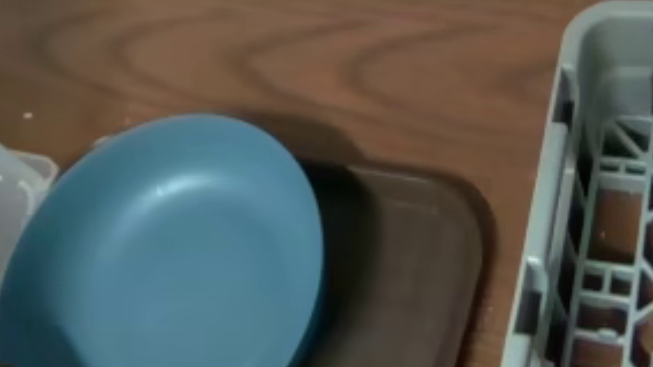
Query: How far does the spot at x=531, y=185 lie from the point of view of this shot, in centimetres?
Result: 42.0 cm
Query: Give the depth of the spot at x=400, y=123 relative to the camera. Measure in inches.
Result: 18.5 in
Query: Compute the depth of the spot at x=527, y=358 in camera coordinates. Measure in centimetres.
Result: 28.5 cm
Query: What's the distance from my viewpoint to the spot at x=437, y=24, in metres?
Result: 0.495 m
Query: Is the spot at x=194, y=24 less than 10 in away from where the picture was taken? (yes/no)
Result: no
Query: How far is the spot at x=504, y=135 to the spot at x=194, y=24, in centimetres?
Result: 26.2 cm
